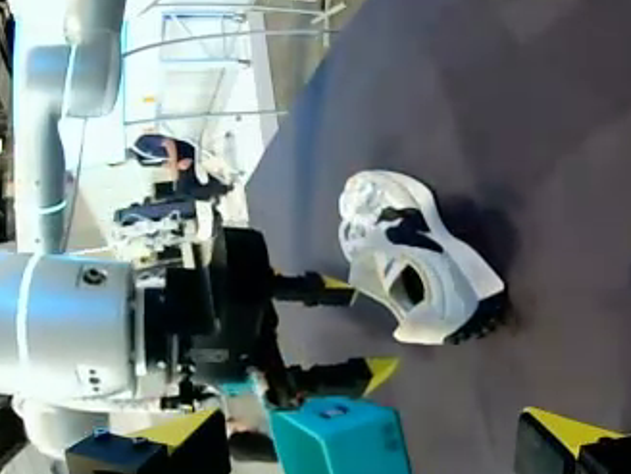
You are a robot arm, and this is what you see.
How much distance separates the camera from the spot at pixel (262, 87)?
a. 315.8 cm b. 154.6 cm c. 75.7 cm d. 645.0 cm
a
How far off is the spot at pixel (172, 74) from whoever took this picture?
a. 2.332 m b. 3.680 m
b
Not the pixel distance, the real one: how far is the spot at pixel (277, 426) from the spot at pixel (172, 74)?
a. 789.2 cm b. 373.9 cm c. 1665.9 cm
b
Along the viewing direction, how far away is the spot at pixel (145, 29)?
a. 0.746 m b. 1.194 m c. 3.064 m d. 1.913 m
c
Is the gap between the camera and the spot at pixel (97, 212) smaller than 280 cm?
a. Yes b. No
b
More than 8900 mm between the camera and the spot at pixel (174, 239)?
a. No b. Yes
a
